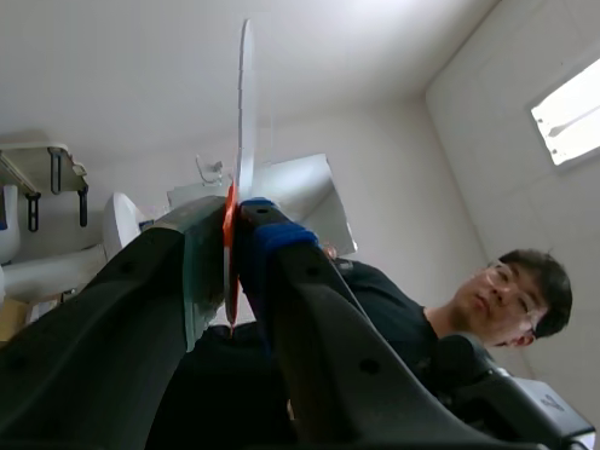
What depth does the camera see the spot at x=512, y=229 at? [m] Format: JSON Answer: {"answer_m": 2.30}
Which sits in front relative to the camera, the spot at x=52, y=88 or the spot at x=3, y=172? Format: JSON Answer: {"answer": "spot at x=52, y=88"}
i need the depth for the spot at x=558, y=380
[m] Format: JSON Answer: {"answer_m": 2.28}
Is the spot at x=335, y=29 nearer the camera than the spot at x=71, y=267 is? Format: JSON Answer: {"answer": true}
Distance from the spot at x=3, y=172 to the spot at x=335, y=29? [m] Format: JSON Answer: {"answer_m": 1.57}
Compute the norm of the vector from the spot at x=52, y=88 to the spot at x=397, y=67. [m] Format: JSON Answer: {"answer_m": 1.56}
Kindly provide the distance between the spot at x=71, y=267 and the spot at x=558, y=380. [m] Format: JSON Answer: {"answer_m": 2.37}
